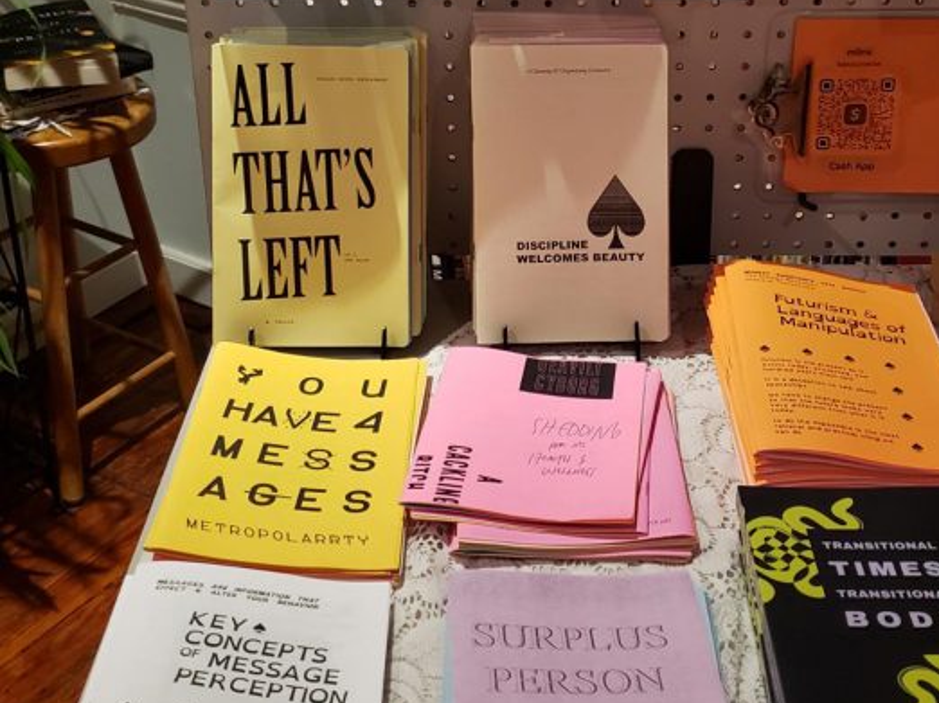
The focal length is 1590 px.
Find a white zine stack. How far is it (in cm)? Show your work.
Pixel: (569, 180)
Edges: (565, 18), (576, 338)
Span in pixels = √((576 − 565)² + (338 − 18)²) = 320 px
Real span ≈ 22.5 cm
Distance from the camera = focal length × real span ÷ span in pixels = 1590 × 22.5 ÷ 320 = 111.8 cm
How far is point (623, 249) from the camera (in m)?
1.123
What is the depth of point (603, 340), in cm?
113.2
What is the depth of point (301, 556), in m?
0.945
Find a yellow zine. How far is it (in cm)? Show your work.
Pixel: (312, 191)
Edges: (308, 44), (312, 342)
Span in pixels = √((312 − 308)² + (342 − 44)²) = 298 px
Real span ≈ 20.9 cm
Distance from the camera = focal length × real span ÷ span in pixels = 1590 × 20.9 ÷ 298 = 111.5 cm
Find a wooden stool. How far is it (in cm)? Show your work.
Pixel: (71, 274)
Edges: (81, 498), (96, 108)
Span in pixels = √((96 − 81)² + (498 − 108)²) = 390 px
Real span ≈ 44.0 cm
Distance from the camera = focal length × real span ÷ span in pixels = 1590 × 44.0 ÷ 390 = 179.4 cm
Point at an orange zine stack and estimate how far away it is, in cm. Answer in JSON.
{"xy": [837, 383], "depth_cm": 103.3}
